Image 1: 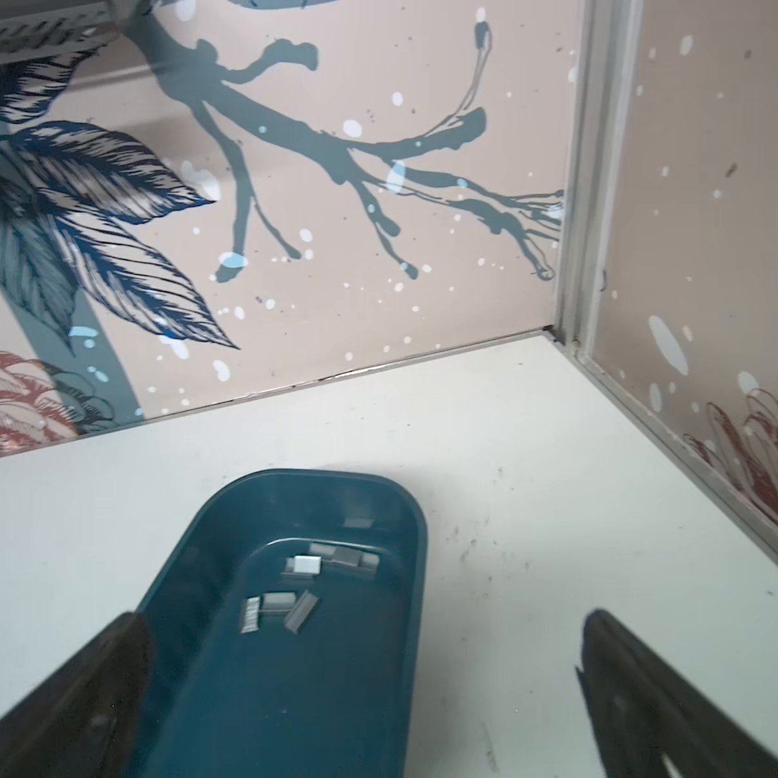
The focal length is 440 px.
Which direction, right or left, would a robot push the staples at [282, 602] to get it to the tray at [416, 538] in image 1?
Right.
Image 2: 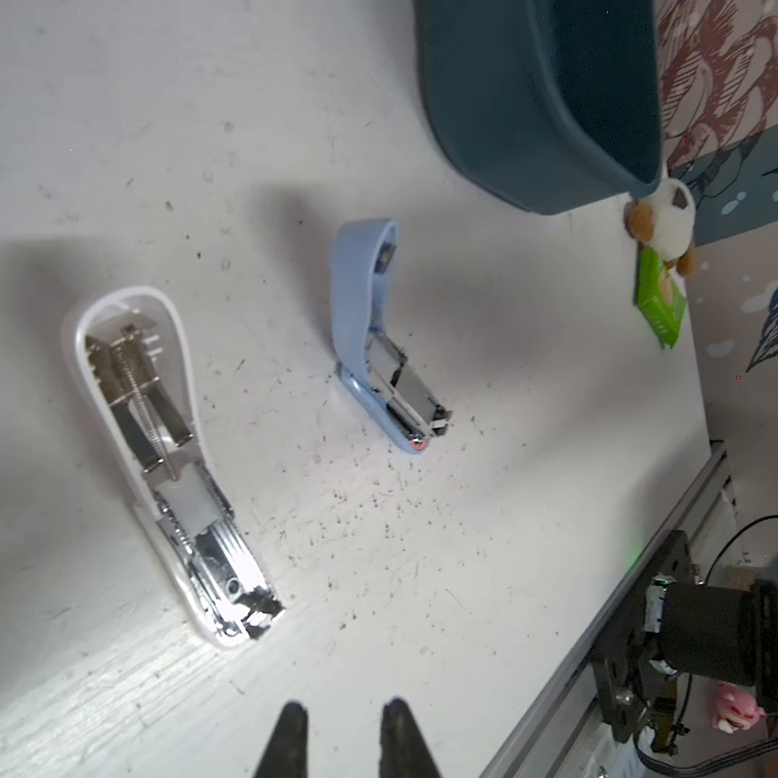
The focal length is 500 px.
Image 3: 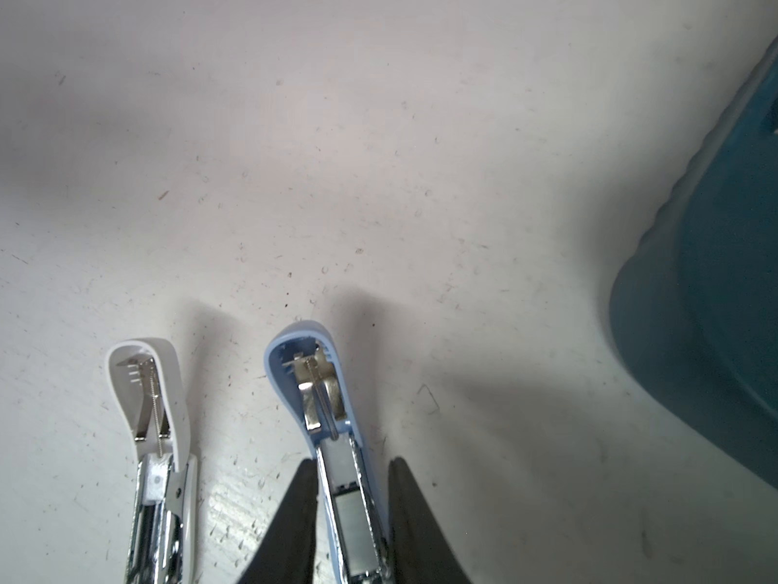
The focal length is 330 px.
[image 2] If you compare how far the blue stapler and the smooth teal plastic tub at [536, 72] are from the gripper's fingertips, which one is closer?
The blue stapler.
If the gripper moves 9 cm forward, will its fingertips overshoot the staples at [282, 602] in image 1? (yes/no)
No.
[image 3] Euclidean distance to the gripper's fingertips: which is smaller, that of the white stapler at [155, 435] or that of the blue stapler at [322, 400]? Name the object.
The blue stapler.
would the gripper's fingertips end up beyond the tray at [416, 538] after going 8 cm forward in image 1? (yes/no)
No.
